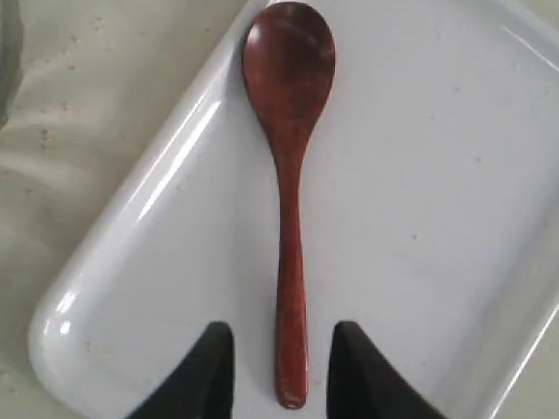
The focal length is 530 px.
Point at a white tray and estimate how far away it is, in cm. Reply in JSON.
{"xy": [469, 161], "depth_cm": 25.2}
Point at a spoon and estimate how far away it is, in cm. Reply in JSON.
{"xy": [287, 58], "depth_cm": 22.9}
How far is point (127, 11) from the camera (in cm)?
23.7
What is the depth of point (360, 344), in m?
0.104
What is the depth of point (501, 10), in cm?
25.0
